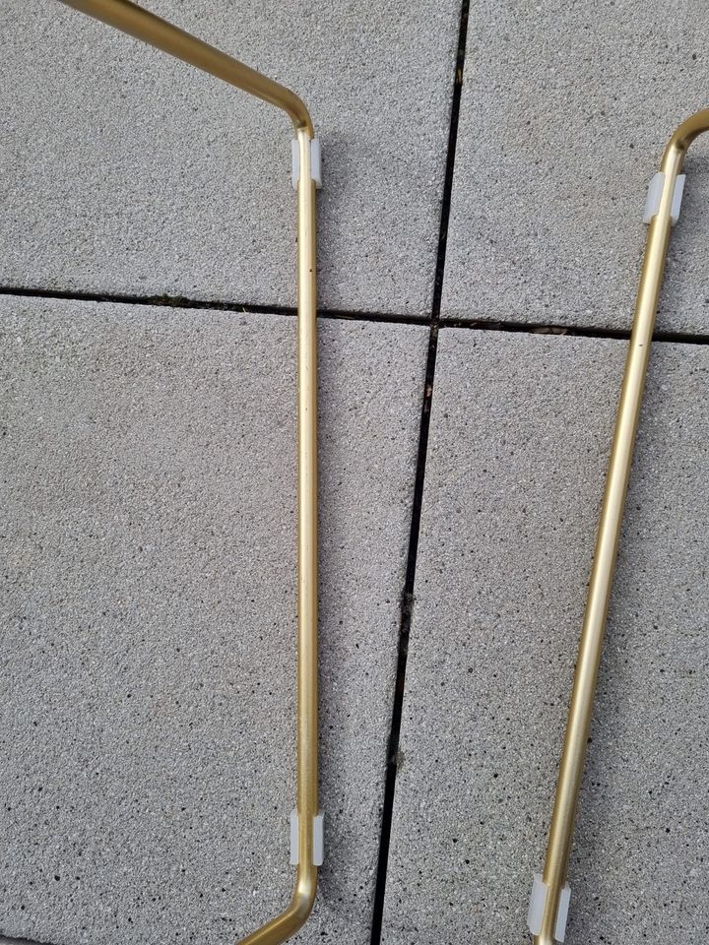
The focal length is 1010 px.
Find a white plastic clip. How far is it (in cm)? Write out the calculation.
Position in the image: (315, 839)
Edge pixels: (296, 810), (313, 865)
Span in pixels = sqrt((313 - 296)^2 + (865 - 810)^2) = 58 px
Real span: about 4.1 cm
Distance from the camera = focal length * real span / span in pixels = 1010 * 4.1 / 58 = 71.4 cm
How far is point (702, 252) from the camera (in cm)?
75.5
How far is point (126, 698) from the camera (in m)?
0.762
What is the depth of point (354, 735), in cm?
74.4
